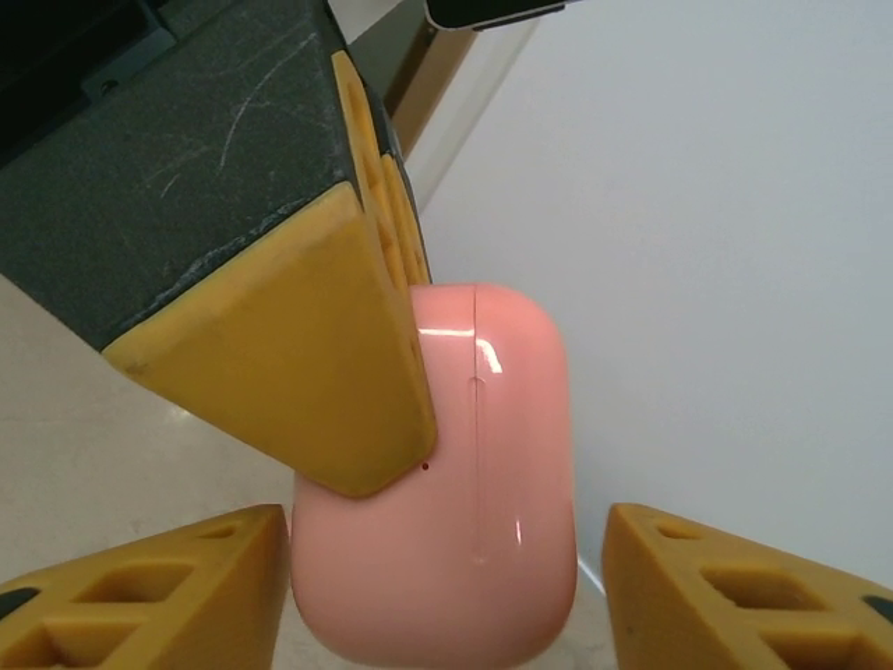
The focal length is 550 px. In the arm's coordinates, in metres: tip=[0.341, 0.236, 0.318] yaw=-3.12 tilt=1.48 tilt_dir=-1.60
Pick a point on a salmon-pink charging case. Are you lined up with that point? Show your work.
Salmon-pink charging case: pixel (475, 461)
Going straight down, the gripper lands at: (454, 541)
Offset right in the image ≈ -0.008 m (as if seen from straight overhead; perspective puts the point's pixel right of the landing spot)
Offset up in the image ≈ -0.002 m
Image right, in the arm's axes = (cos(yaw), sin(yaw)) = (cos(-3.12), sin(-3.12)) = (-1.000, -0.022)
Image up, in the arm's axes = (-sin(yaw), cos(yaw)) = (0.022, -1.000)
Move = offset right · image right + offset up · image up = -0.008 · (-1.000, -0.022) + (-0.002) · (0.022, -1.000) = (0.008, 0.002) m
Target = tip + move = (0.341, 0.236) + (0.008, 0.002) = (0.349, 0.238) m
Distance to move = √(0.008² + 0.002²) = 0.008 m
Lined up (within 0.02 m)? 0.008 < 0.02, so yes
